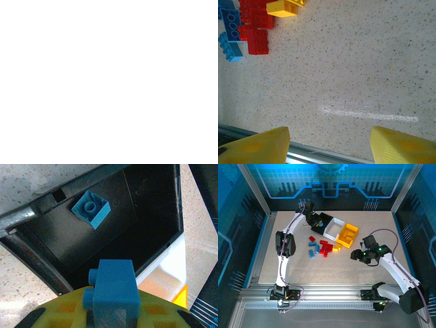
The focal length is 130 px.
Order the metal rail at (320,155) and the yellow lego at (282,8) by distance to the camera: which is closest? -> The yellow lego
Which is nearer to the camera, would you say: the spot at pixel (280,12) or the blue lego at (230,23)? -> The spot at pixel (280,12)
The spot at pixel (324,52) — depth? [mm] -> 224 mm
Checking: how far is the yellow lego at (282,8) from the metal rail at (320,155)? [mm] -> 289 mm
Give the 3D distance separating the spot at pixel (324,52) and the blue lego at (230,23). [mm] -> 216 mm
